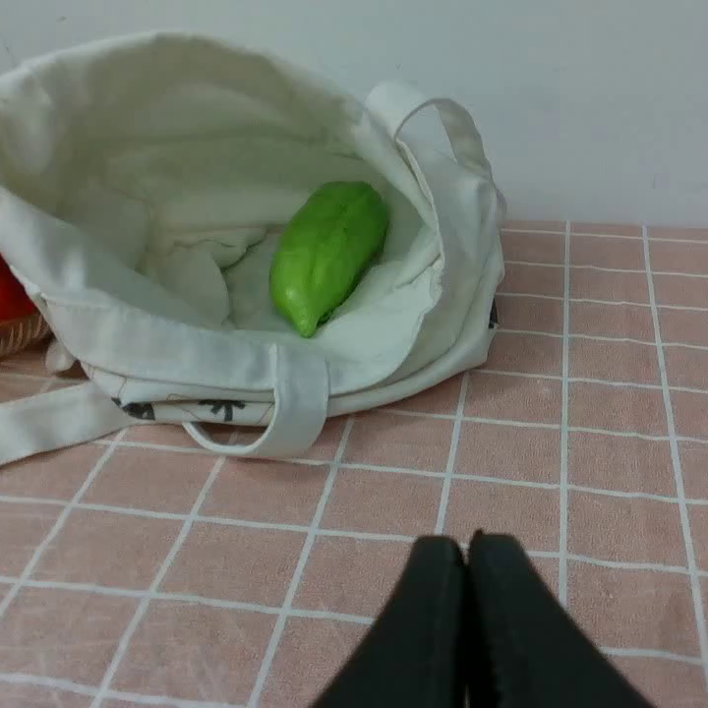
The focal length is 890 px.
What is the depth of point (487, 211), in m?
0.421
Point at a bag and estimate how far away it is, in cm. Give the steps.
Position in the image: (83, 286)
Opposite edges: (4, 257), (499, 230)
Apparent size = √((499 − 4)² + (257 − 230)²) = 496 px
Actual size ≈ 21.3 cm
Depth = focal length × actual size / apparent size = 890 × 21.3 / 496 = 38.2 cm
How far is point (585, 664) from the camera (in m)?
0.083
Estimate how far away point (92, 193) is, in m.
0.404
